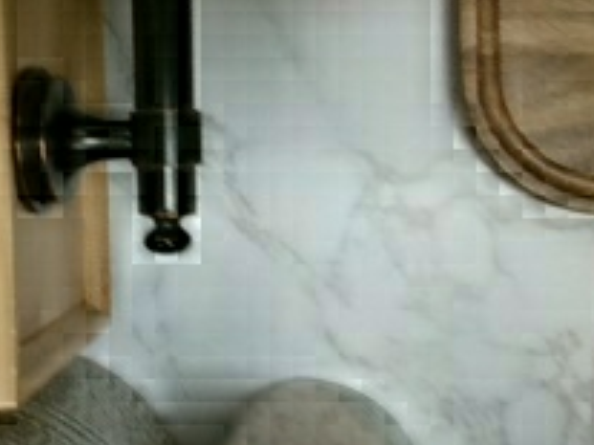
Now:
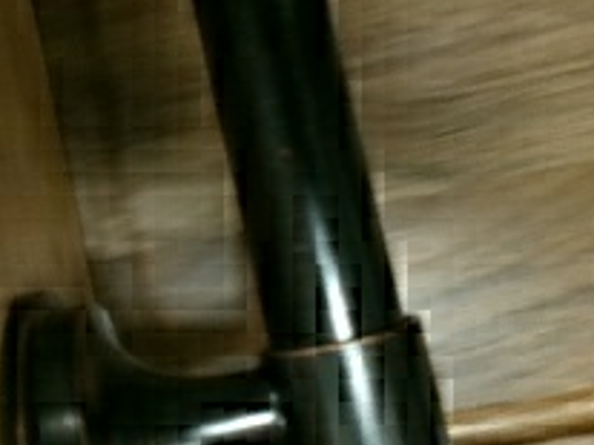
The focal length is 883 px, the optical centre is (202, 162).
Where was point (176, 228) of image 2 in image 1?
[524, 46]
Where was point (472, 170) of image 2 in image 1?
out of view
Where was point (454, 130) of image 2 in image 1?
out of view
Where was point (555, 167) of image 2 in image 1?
out of view
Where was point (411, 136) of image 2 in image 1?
out of view
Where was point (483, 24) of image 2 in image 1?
out of view
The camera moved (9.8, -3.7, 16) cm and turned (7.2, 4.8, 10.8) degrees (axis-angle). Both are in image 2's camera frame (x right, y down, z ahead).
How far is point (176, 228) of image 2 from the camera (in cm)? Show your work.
In image 1: (524, 46)
Lens distortion: small
With the camera's turn undone = (524, 46) rotated by (-7.2, -4.8, -10.8) degrees = (424, 109)
Shift in x = 424 - 176 = 248 px
Pixels from centre = 424 - 202 = 222 px
Depth = (focal length · move right - pixels from centre · move ahead) / shift = (883 · 9.8 - 222 · 16) / 248 = (8653.4 - 3552) / 248 = 5101.4 / 248 = 20.6 cm
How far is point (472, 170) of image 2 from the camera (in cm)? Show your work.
In image 1: out of view, so can't triangulate
Depth ≈ 20.6 cm
